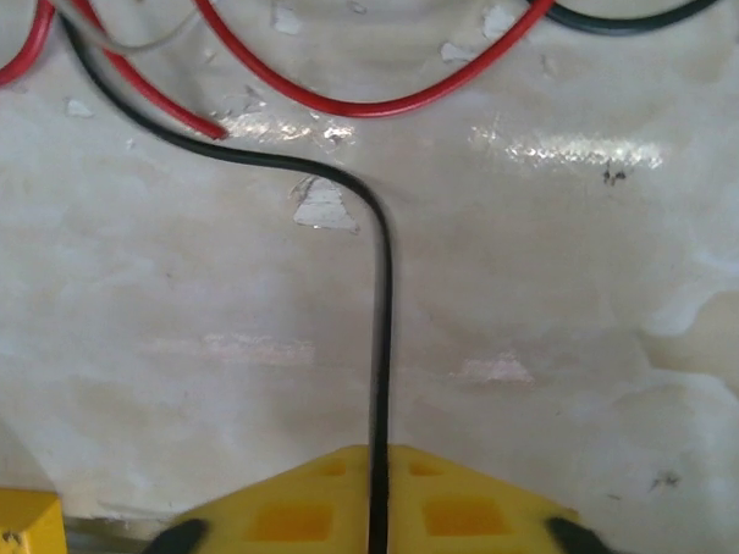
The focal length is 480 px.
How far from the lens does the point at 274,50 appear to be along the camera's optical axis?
110 mm

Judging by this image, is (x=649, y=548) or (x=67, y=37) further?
(x=649, y=548)

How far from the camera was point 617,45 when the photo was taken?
0.344 feet

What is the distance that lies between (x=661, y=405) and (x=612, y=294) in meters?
0.035

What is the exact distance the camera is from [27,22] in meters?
0.113

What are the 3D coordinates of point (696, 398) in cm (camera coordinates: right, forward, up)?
(8.6, 12.3, -3.2)

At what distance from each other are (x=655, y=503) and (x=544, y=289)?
0.073 metres

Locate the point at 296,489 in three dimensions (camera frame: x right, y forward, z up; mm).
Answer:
(-11, 72, -32)

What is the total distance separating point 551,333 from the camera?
12.2 cm

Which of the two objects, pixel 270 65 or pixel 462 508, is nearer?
pixel 462 508

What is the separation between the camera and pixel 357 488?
0.072 metres

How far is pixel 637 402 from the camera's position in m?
0.125

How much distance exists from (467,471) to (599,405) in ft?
0.219

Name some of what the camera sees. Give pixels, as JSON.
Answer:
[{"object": "black cable", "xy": [381, 320]}, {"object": "grey wire", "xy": [137, 48]}]

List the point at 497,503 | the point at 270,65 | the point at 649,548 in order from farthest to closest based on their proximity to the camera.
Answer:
the point at 649,548
the point at 270,65
the point at 497,503

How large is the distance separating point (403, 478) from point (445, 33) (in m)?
0.092

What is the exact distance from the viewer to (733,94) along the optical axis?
0.105 m

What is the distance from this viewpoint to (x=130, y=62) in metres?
0.111
